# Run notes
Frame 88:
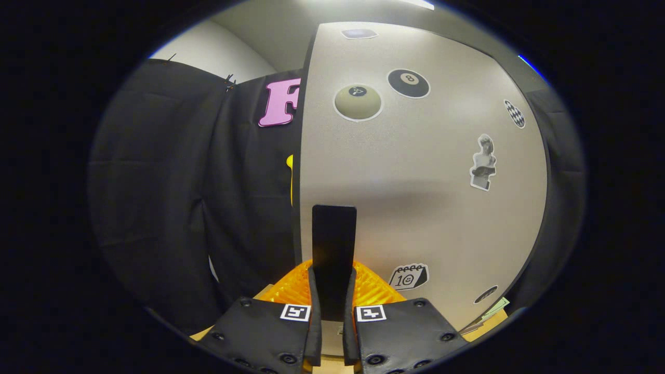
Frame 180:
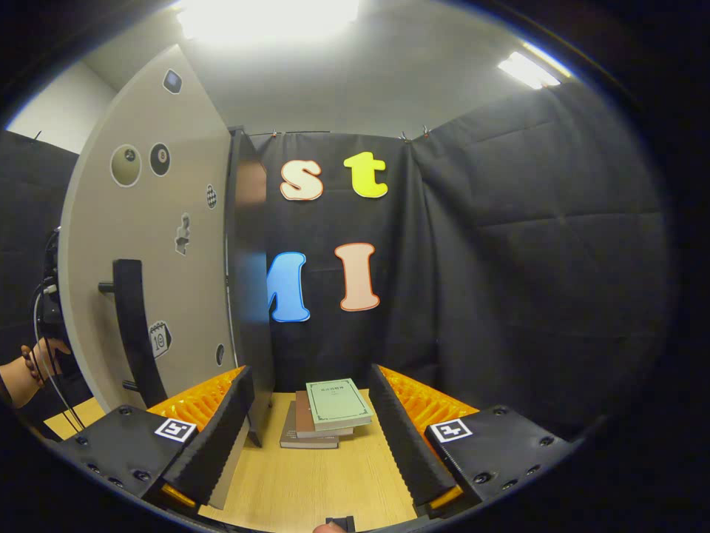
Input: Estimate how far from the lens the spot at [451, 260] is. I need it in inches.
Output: Looking through the camera, the spot at [451, 260] is about 33.4 inches away.
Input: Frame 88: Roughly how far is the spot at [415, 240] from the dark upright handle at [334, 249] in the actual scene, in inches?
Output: The dark upright handle at [334, 249] lies at a distance from the spot at [415, 240] of about 3.0 inches.
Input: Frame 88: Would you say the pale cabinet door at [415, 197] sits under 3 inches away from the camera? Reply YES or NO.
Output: NO
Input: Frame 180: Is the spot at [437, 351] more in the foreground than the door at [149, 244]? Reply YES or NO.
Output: NO
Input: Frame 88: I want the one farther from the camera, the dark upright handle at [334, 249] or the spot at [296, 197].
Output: Seen from the camera, of the dark upright handle at [334, 249] and the spot at [296, 197] the further one is the spot at [296, 197].
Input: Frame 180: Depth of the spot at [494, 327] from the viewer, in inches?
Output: The spot at [494, 327] is at a depth of 26.3 inches.
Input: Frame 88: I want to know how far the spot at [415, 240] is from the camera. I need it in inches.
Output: In camera coordinates, the spot at [415, 240] has a depth of 5.2 inches.
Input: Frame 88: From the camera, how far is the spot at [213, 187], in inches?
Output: The spot at [213, 187] appears at a camera distance of 24.8 inches.
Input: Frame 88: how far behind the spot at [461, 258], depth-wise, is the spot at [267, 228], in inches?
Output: Seen from the camera, the spot at [267, 228] lies further off than the spot at [461, 258] by about 17.9 inches.
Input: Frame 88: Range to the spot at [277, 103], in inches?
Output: From where the picture was taken, the spot at [277, 103] is about 24.1 inches away.
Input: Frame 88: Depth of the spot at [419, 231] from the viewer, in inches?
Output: The depth at the spot at [419, 231] is 5.1 inches.
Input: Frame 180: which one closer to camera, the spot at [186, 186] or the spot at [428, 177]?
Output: Between the spot at [428, 177] and the spot at [186, 186], the nearer to the camera turns out to be the spot at [186, 186].
